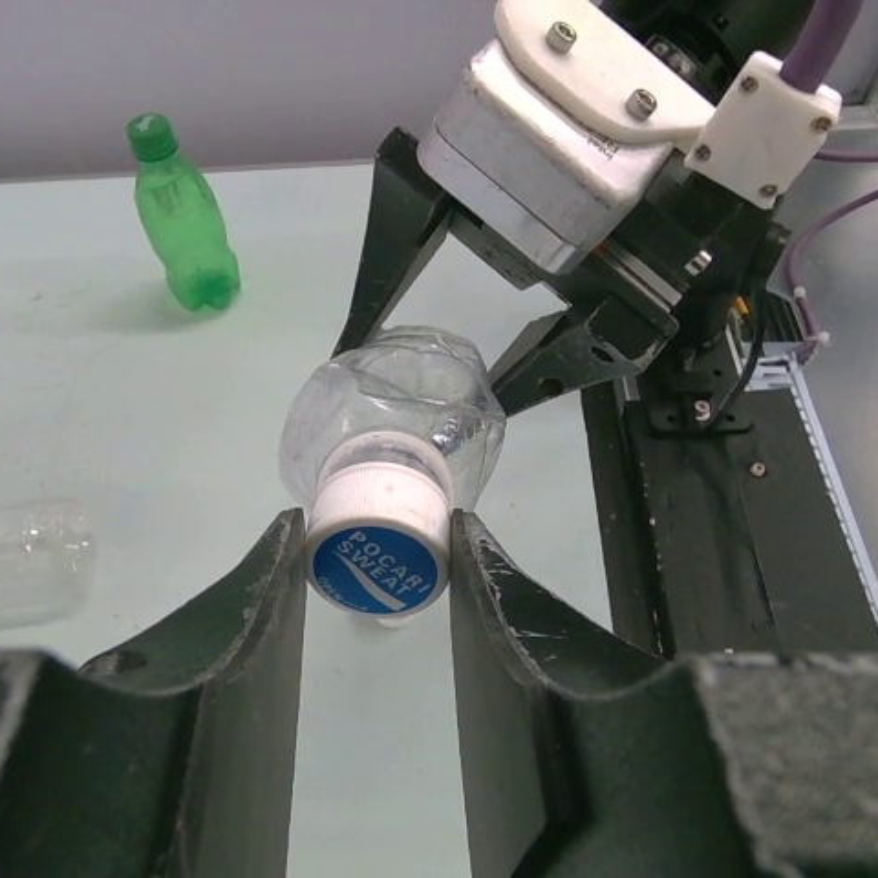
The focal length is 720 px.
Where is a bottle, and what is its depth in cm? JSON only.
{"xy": [183, 224], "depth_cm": 53.7}
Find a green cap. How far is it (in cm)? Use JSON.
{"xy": [150, 132], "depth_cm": 48.5}
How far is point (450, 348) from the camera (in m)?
0.209
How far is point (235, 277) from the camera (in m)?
0.599
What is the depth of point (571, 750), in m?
0.055
